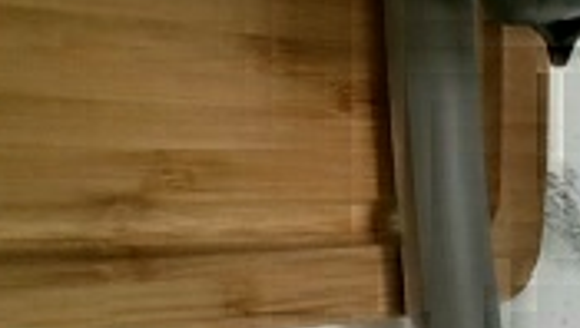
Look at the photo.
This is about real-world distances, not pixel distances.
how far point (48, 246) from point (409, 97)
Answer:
Approximately 2.9 inches
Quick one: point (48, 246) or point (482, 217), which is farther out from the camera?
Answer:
Point (482, 217)
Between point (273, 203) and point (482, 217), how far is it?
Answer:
Approximately 1.6 inches
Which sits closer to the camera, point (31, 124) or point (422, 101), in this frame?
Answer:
Point (31, 124)
